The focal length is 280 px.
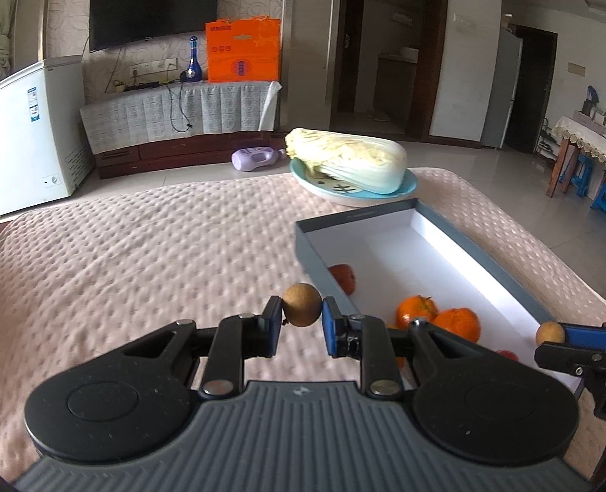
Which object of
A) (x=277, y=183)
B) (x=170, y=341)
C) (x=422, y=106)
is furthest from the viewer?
(x=422, y=106)

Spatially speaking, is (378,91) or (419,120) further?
(378,91)

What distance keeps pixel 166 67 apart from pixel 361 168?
1866 mm

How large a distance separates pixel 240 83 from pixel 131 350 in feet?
5.332

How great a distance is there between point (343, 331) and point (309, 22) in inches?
84.13

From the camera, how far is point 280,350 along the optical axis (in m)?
0.216

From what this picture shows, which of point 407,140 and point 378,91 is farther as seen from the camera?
point 378,91

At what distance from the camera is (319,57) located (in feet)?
5.754

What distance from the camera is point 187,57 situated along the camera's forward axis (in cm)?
152.7

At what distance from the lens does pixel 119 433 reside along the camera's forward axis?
1.50 inches

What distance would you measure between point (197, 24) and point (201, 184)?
167.3 cm

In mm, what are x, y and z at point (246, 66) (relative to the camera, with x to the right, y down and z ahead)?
(-318, -961, 1357)

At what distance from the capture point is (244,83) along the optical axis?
1398 millimetres

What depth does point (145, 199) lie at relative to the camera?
0.390 m

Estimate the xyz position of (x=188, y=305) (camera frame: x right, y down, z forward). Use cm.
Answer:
(-10.7, 6.4, 24.4)

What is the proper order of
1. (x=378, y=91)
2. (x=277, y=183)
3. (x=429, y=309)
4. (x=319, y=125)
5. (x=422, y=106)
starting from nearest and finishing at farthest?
(x=429, y=309) → (x=277, y=183) → (x=319, y=125) → (x=422, y=106) → (x=378, y=91)

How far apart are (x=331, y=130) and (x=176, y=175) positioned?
129.6 cm

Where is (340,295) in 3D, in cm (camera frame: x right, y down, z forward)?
(2.9, 4.6, 21.7)

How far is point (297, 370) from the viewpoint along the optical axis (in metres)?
0.202

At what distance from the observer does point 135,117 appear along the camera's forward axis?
133.0 cm

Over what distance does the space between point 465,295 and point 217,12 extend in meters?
2.081

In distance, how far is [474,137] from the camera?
2567 millimetres

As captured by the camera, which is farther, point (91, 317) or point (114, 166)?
point (114, 166)
